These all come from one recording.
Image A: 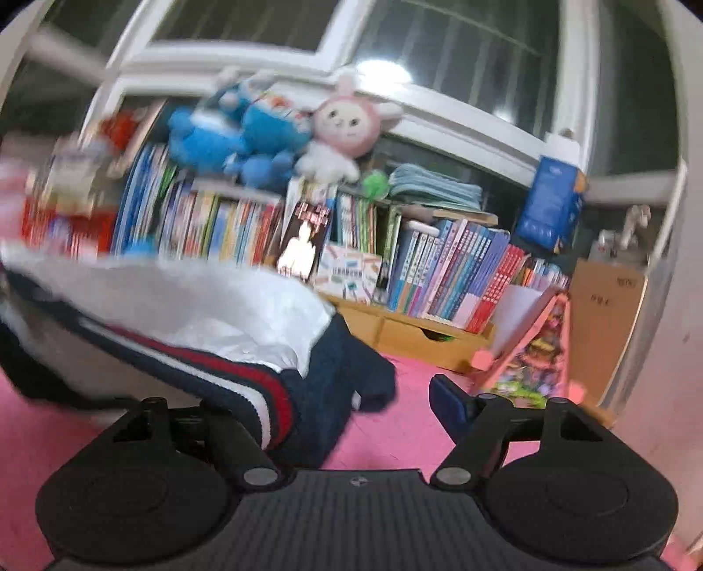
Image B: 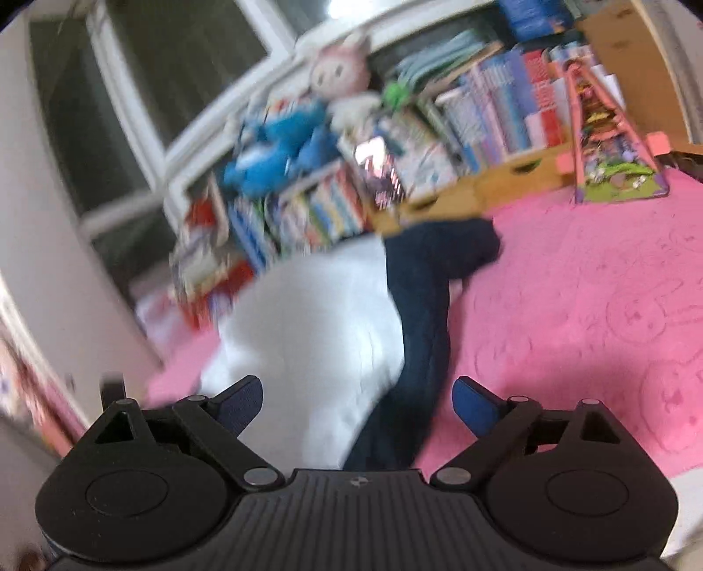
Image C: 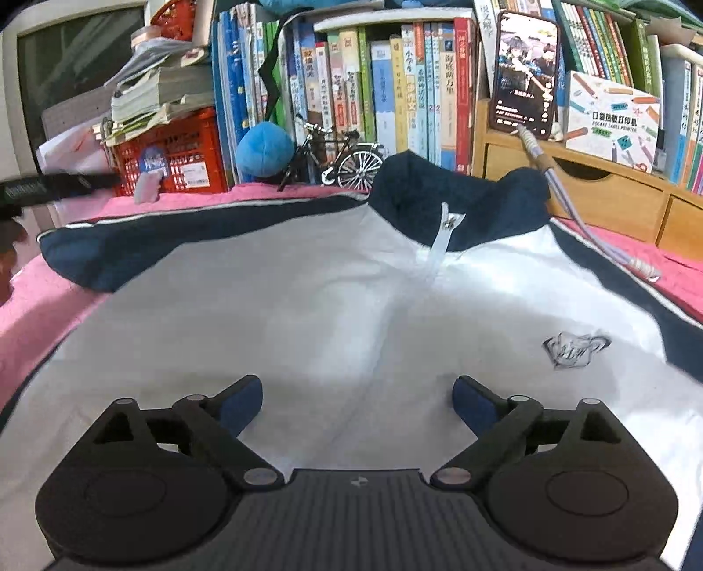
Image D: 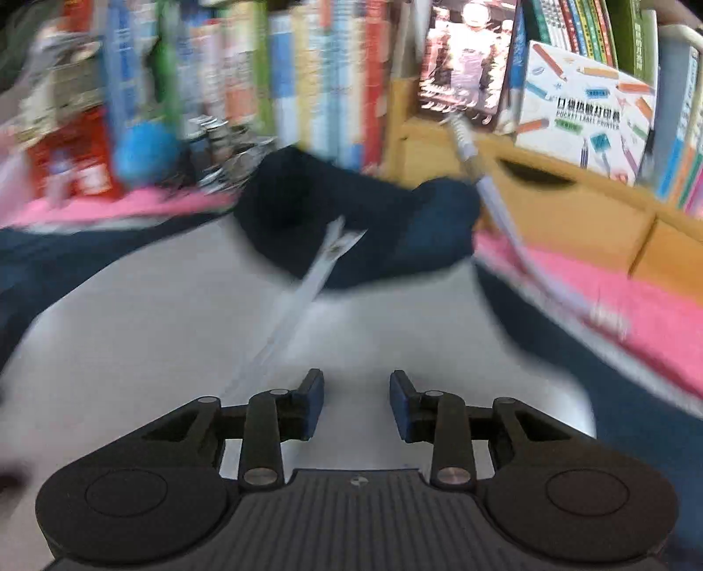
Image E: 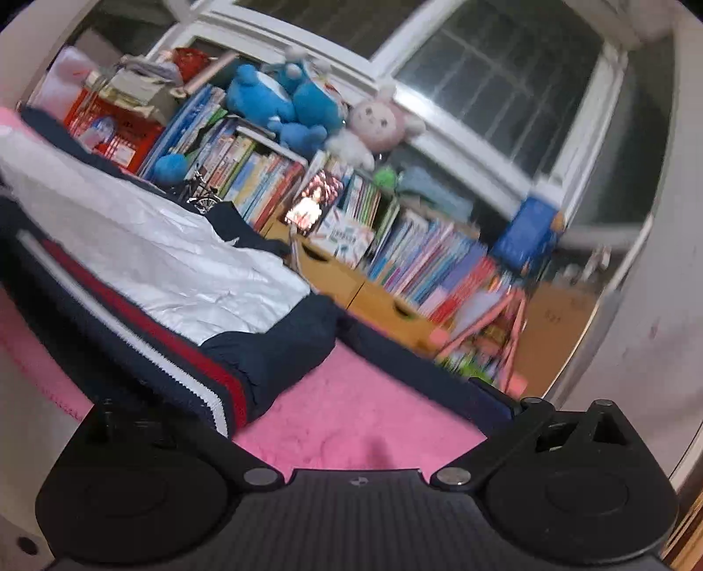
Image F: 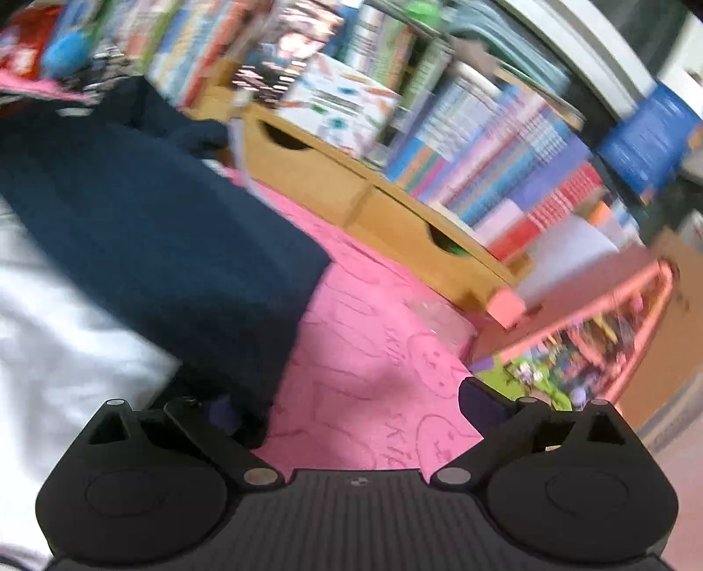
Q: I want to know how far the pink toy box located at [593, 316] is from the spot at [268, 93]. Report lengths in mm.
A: 449 mm
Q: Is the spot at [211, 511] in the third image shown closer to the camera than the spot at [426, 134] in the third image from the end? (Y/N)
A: Y
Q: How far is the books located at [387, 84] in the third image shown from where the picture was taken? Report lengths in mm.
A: 365 mm
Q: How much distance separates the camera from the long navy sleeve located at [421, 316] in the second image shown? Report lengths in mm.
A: 330 mm
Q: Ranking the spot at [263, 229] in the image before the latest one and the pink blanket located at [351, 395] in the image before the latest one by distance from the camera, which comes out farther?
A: the spot at [263, 229] in the image before the latest one
